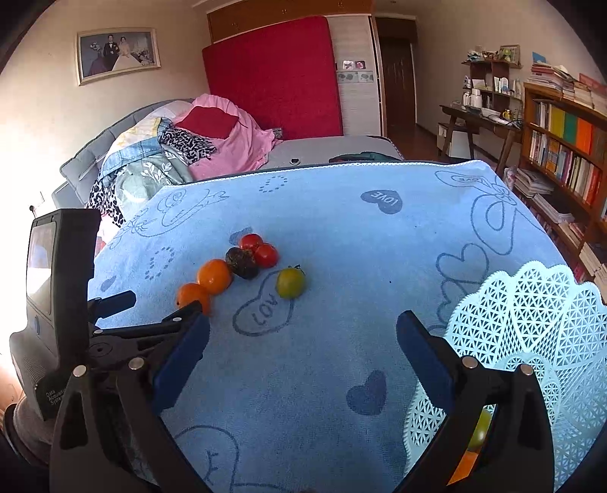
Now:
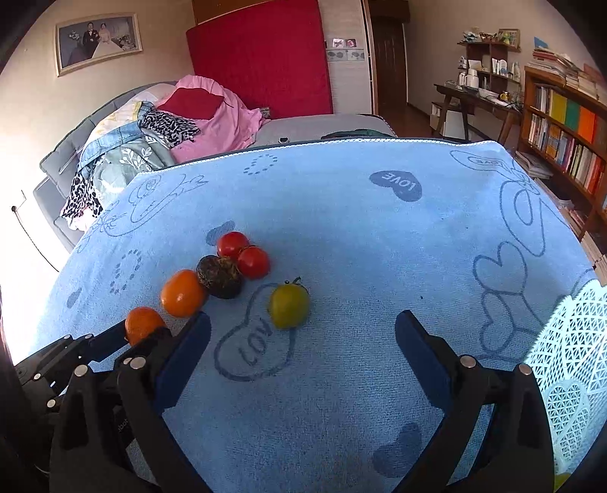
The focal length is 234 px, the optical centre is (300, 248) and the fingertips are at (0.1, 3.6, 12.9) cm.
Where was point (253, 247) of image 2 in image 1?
[266, 244]
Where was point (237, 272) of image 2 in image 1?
[255, 260]
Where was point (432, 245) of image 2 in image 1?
[404, 246]
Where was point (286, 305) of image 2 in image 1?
[288, 282]
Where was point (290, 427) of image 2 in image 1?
[285, 369]
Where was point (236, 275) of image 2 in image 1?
[254, 262]
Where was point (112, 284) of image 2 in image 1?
[146, 273]
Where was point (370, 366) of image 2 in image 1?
[349, 327]
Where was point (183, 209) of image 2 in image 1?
[209, 216]
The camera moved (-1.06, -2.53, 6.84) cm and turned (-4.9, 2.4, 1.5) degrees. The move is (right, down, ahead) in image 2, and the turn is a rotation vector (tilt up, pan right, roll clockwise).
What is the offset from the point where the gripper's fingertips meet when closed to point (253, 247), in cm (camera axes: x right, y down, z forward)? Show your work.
Same point in image 1: (266, 244)
Lens distortion: small
Without the rotation = (266, 244) rotated by (4.9, -2.4, -1.5) degrees = (255, 225)
Shift in y = 225 - 247 = -22 px
Pixels from centre = 225 - 248 = -23 px
Depth = (focal length × move down - pixels from centre × move ahead) / shift = (234 × (-2.53) - (-23) × 6.84) / (-22) = (-592.02 - (-157.32)) / (-22) = -434.7 / (-22) = 19.8 cm
Right of the camera = (x - centre x) × depth / focal length = (253 - 300) × 19.8 / 234 = -4.0 cm
Down from the camera = (y - centre y) × depth / focal length = (247 - 248) × 19.8 / 234 = -0.1 cm
Offset = (right, down, depth) - fingertips = (-4.0, -0.1, 19.8) - (0.1, 3.6, 12.9) = (-4.1, -3.7, 6.9) cm
Would closing now pinch that exact spot? no
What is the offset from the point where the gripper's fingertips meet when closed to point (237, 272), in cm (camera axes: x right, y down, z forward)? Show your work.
Same point in image 1: (255, 260)
Lens distortion: small
Without the rotation = (255, 260) rotated by (4.9, -2.4, -1.5) degrees = (245, 241)
Shift in y = 241 - 272 = -31 px
Pixels from centre = 241 - 248 = -7 px
Depth = (focal length × move down - pixels from centre × move ahead) / shift = (234 × (-2.53) - (-7) × 6.84) / (-31) = (-592.02 - (-47.88)) / (-31) = -544.14 / (-31) = 17.6 cm
Right of the camera ≈ -4.9 cm
Down from the camera ≈ 1.8 cm
Offset = (right, down, depth) - fingertips = (-4.9, 1.8, 17.6) - (0.1, 3.6, 12.9) = (-5.0, -1.8, 4.7) cm
Would closing now pinch that exact spot? no
